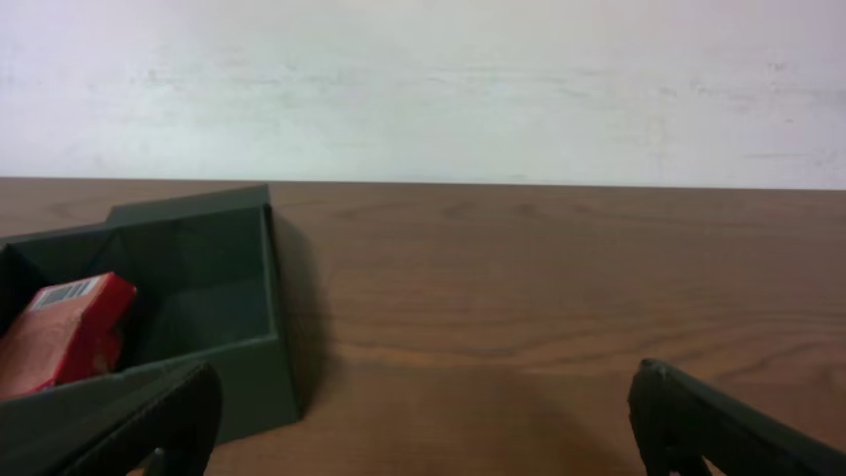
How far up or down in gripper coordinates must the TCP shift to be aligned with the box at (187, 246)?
8.6 centimeters down
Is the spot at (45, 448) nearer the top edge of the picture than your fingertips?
No
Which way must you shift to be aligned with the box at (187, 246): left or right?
Left
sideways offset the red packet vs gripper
23.0 centimeters to the left
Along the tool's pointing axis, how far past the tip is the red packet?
14.5 centimeters
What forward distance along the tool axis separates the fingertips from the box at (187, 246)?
25.0 centimeters
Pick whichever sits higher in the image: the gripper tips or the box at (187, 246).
The box at (187, 246)
